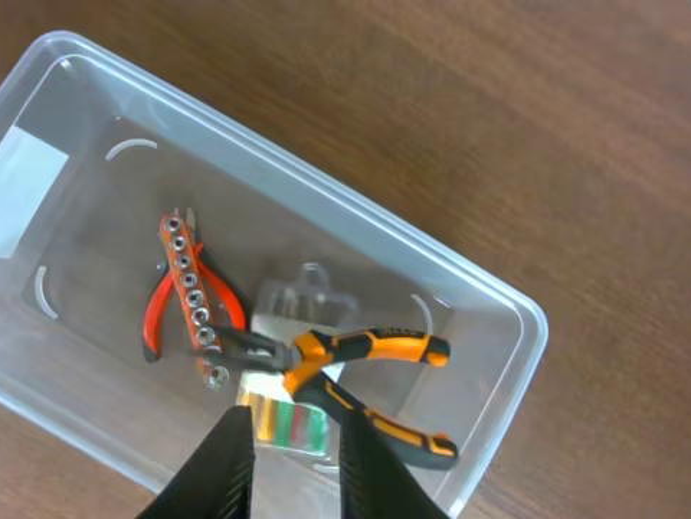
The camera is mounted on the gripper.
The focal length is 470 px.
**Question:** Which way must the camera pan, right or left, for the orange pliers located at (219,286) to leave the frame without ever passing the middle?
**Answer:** right

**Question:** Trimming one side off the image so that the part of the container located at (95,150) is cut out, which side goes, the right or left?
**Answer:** left

